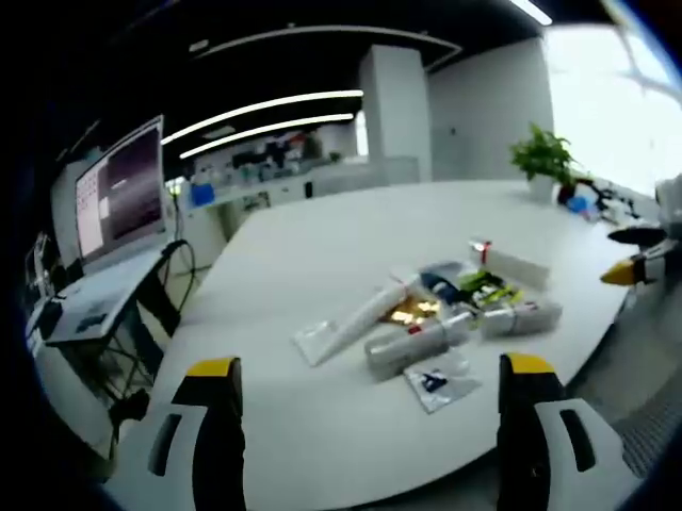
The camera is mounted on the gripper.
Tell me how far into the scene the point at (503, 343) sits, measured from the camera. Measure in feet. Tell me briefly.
About 0.7 ft.

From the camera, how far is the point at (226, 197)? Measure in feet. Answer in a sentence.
That's 7.3 ft.

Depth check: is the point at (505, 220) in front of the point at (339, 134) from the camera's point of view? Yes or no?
Yes.

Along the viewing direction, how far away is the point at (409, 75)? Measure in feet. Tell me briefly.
Somewhere near 6.9 ft.

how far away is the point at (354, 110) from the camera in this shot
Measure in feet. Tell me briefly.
Approximately 14.8 ft.

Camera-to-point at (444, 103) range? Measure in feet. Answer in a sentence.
Its depth is about 8.4 ft.

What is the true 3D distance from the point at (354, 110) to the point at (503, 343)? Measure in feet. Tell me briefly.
Approximately 18.7 ft.

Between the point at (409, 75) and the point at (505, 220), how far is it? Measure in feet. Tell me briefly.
~9.0 ft

